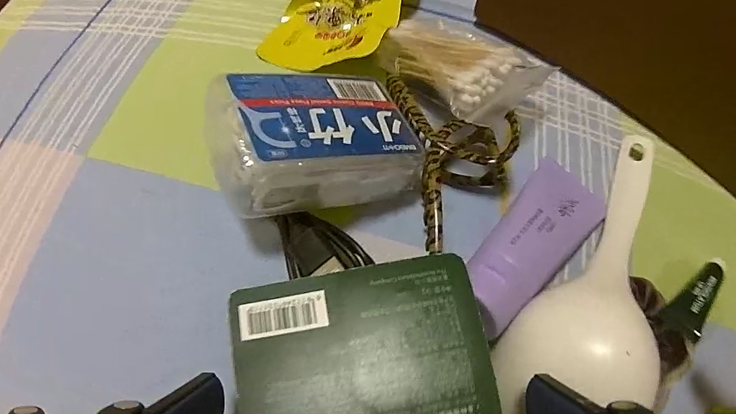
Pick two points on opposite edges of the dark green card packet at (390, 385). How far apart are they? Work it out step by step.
Real size ≈ 9.3 cm
Opposite edges: (235, 411), (492, 368)
Apparent size = √((492 - 235)² + (411 - 368)²) = 261 px
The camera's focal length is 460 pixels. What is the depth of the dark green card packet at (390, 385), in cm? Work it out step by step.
Depth = focal length × real size / apparent size = 460 × 9.3 / 261 = 16.4 cm
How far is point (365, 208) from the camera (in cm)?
20.5
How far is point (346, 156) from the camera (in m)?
0.174
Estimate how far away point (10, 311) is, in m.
0.171
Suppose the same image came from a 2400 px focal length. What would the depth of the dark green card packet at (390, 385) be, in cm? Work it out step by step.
Depth = focal length × real size / apparent size = 2400 × 9.3 / 261 = 85.5 cm
